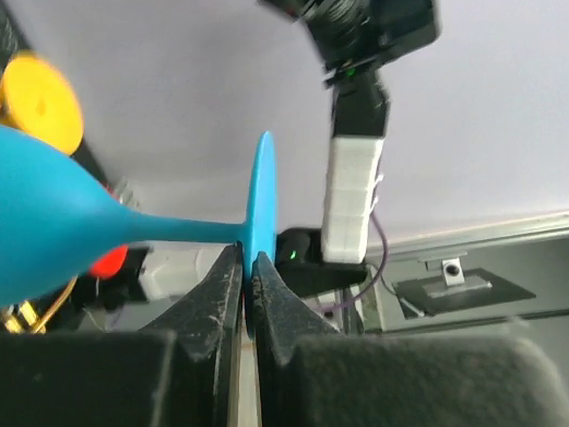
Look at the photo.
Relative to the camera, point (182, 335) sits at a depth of 7.2 centimetres.
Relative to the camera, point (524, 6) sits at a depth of 65.2 centimetres.
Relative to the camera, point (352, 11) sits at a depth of 39.6 centimetres.
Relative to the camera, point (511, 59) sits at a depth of 70.4 centimetres.
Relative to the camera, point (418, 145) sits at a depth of 81.0 centimetres.
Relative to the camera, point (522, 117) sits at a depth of 76.8 centimetres.
